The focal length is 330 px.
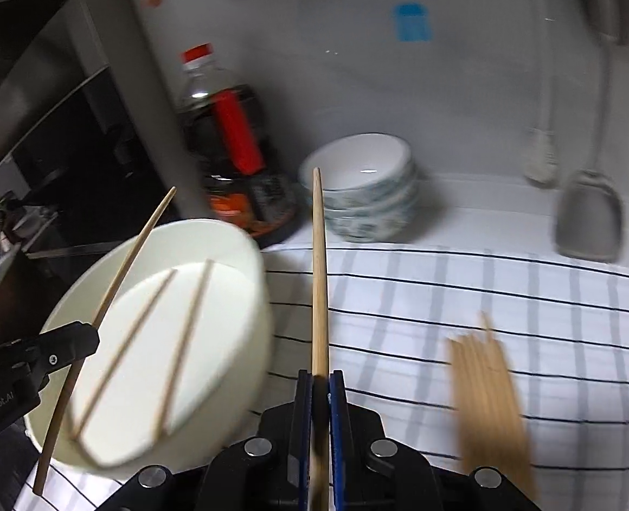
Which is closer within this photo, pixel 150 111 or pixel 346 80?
pixel 346 80

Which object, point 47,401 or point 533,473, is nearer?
point 533,473

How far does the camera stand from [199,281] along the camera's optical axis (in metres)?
0.362

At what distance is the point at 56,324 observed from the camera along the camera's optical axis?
308 millimetres

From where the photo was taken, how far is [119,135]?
385mm

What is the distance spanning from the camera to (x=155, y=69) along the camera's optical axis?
15.23 inches

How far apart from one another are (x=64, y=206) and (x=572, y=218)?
815mm

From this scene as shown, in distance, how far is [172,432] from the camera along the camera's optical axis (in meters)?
0.170

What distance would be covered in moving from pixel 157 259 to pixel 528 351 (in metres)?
0.417

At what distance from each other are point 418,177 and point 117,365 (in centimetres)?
41.4

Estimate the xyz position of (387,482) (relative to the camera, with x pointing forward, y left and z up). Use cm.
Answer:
(6.4, -1.7, -5.2)

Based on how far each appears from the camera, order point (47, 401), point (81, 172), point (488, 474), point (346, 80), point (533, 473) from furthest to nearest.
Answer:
point (81, 172) > point (346, 80) > point (47, 401) > point (533, 473) > point (488, 474)

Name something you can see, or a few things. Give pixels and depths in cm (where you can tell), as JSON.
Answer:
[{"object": "white utensil", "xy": [541, 153], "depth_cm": 30.4}, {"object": "checked cloth", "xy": [588, 327], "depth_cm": 22.6}, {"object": "metal spatula", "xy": [590, 218], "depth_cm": 25.2}, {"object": "plate", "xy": [251, 283]}]

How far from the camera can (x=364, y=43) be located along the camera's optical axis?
0.314 m

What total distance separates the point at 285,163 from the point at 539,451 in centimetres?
43.6

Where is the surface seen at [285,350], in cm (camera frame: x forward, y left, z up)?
(29.5, 2.7, -8.6)

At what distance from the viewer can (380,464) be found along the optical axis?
0.218 feet

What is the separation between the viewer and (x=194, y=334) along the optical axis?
0.304m
